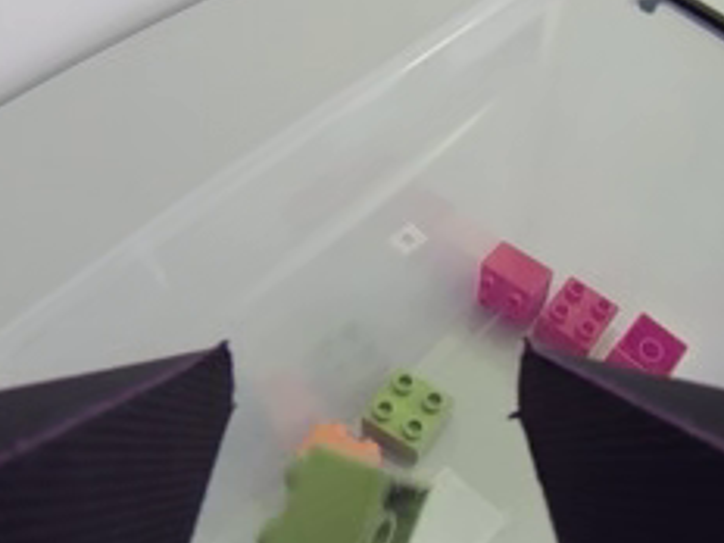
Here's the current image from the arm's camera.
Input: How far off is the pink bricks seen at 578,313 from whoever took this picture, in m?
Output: Close to 0.344 m.
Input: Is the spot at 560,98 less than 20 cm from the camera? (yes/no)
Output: no
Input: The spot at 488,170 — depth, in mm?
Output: 295 mm, roughly.
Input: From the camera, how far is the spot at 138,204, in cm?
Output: The camera is 40.8 cm from the spot at 138,204.
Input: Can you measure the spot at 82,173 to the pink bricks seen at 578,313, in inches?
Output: About 12.1 in, straight-line.
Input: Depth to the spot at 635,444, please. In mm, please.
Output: 71 mm, roughly.
